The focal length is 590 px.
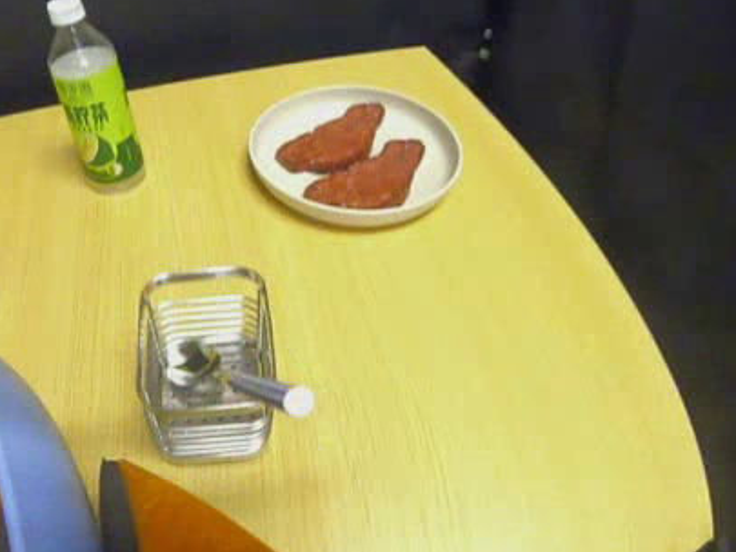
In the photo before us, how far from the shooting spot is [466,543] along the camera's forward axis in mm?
335

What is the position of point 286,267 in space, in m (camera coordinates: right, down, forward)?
(-0.066, -0.008, 0.477)

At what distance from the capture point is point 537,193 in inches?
22.17

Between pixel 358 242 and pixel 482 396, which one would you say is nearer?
pixel 482 396

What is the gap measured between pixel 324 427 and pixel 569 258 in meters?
0.271

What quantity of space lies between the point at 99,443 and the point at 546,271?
1.242 feet

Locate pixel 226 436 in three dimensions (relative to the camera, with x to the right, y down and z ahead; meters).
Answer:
(-0.079, 0.113, 0.347)

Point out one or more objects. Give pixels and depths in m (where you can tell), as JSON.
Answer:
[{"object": "wooden table", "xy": [493, 422], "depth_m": 0.398}, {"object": "bottle", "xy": [93, 95], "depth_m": 0.428}, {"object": "small wire basket", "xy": [206, 369]}, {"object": "white plate", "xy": [438, 167], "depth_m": 0.560}]

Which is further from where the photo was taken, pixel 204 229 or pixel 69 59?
pixel 204 229

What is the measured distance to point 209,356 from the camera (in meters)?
0.384

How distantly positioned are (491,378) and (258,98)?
438 mm

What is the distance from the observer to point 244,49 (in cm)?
75.9

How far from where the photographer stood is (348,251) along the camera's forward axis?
494 millimetres

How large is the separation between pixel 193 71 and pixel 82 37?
14.18 inches

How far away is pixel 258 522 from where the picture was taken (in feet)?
1.093

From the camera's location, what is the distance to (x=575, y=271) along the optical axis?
49.7cm

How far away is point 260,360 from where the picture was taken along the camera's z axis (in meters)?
0.386

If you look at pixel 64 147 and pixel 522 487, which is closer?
pixel 522 487
